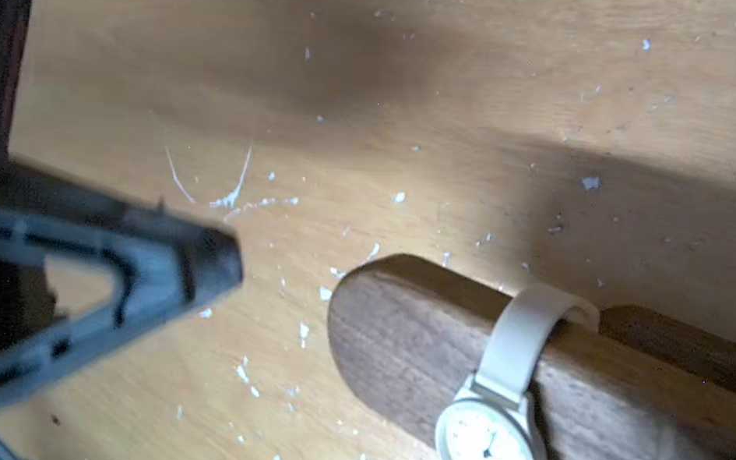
Prompt: The spot at pixel 360,147 is how far from the camera? A rough figure will do.
Response: 292 mm.

Prompt: Under 80 mm from the camera, the spot at pixel 684,75?
Response: No.

Prompt: Where along the depth axis is the spot at pixel 264,307, counting from the camera? A rough figure will do.
Response: 338 mm.

Prompt: how far away is the spot at pixel 74,19 from the camera in this shot
A rough figure will do.
Response: 510 mm.

Prompt: If I'm looking through this camera, how far away is the spot at pixel 443,81? A rough figure will do.
Response: 258 mm.

Prompt: Am I right that the spot at pixel 359,142 is closer to the camera than the spot at pixel 246,323, or not?
Response: Yes.

Prompt: Quick check: how far is the spot at pixel 443,81 from the spot at pixel 246,323? A rough figure will do.
Response: 184 mm.

